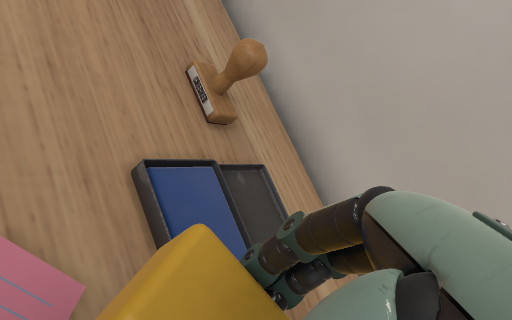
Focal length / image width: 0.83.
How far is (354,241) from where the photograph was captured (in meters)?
0.127

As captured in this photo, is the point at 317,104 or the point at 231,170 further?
the point at 317,104

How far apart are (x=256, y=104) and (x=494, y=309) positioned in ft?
1.354

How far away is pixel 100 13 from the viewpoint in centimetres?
35.3

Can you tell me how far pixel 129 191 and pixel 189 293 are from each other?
16.4 centimetres

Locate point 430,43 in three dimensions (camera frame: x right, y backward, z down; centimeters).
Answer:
(16.5, -40.2, -11.0)

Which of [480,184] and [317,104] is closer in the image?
[480,184]

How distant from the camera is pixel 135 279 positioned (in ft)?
0.444

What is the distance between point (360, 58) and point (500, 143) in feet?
0.516

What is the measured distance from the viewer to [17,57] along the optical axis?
269mm

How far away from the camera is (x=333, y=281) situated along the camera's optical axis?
15.36 inches

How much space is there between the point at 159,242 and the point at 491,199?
0.285m

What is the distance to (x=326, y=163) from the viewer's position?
468 mm

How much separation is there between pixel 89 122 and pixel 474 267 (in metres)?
0.263

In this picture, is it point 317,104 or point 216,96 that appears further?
point 317,104

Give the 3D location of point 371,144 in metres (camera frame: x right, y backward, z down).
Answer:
(0.118, -0.437, -0.016)

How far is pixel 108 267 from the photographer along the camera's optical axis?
23.8cm

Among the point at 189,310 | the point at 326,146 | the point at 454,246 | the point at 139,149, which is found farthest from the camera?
the point at 326,146

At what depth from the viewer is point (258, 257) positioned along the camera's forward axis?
0.155m

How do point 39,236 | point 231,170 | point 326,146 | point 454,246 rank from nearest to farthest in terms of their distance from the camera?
point 454,246 < point 39,236 < point 231,170 < point 326,146

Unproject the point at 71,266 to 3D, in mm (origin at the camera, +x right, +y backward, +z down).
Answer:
(-97, -224, 56)

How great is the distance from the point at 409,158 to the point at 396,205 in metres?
0.334

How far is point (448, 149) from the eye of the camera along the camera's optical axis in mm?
391
